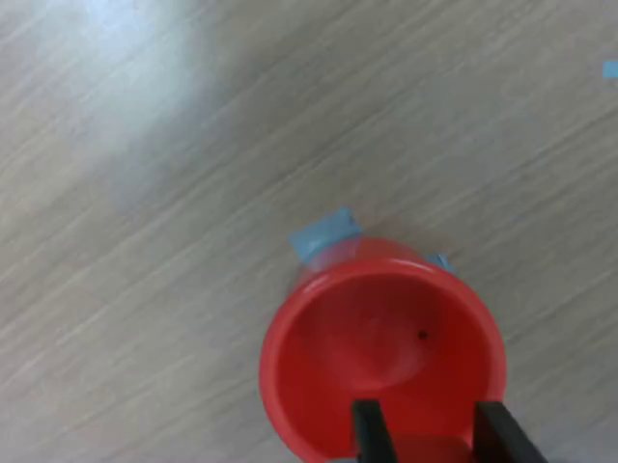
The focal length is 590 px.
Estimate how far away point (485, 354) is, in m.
0.235
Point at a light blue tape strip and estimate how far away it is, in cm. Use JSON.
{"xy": [338, 227], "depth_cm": 29.3}
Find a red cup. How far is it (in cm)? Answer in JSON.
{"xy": [377, 323], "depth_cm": 29.8}
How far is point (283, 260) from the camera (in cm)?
29.6
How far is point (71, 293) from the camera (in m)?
0.301
